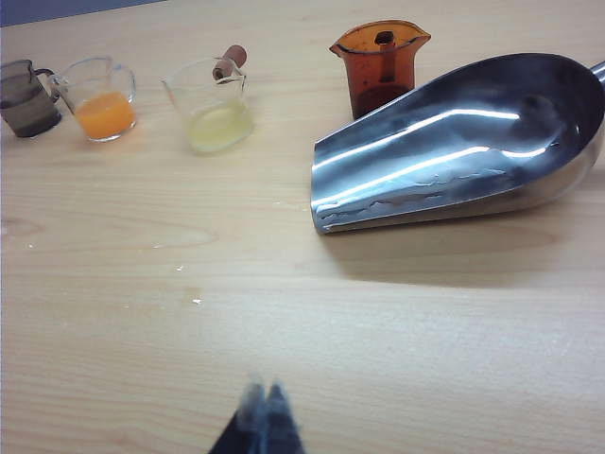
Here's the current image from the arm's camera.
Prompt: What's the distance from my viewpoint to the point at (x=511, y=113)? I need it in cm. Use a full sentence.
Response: The z-distance from the camera to the point at (x=511, y=113) is 26.0 cm.

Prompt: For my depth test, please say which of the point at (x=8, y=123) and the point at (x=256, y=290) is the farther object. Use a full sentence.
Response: In this photo, of the point at (x=8, y=123) and the point at (x=256, y=290), the more distant one is the point at (x=8, y=123).

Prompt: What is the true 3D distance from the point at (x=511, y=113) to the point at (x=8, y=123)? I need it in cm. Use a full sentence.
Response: A straight line from the point at (x=511, y=113) to the point at (x=8, y=123) would be 47.2 cm long.

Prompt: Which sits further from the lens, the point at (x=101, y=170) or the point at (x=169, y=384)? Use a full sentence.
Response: In this photo, of the point at (x=169, y=384) and the point at (x=101, y=170), the more distant one is the point at (x=101, y=170).

